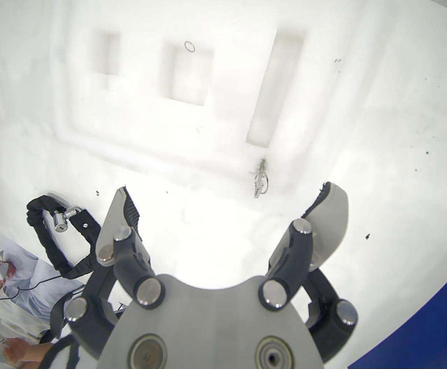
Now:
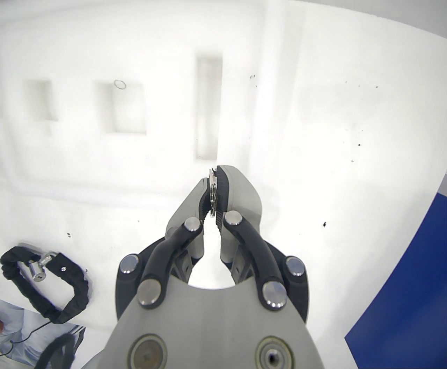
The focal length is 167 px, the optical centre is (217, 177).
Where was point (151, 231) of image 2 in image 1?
[178, 208]
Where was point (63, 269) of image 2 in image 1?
[85, 225]
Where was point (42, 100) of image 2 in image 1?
[106, 51]
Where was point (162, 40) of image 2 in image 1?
[246, 7]
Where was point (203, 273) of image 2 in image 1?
[217, 263]
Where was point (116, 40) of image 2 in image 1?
[197, 0]
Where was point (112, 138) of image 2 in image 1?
[167, 103]
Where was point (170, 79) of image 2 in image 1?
[244, 50]
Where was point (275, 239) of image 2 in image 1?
hidden
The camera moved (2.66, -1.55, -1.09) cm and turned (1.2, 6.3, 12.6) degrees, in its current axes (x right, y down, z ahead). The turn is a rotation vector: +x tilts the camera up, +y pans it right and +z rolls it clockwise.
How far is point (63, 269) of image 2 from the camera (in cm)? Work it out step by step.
Match in image 1: (85, 225)
Lens distortion: too large to triangulate
Depth: about 27.0 cm
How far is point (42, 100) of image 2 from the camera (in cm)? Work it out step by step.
Match in image 1: (106, 51)
Lens distortion: too large to triangulate
Depth: about 16.0 cm
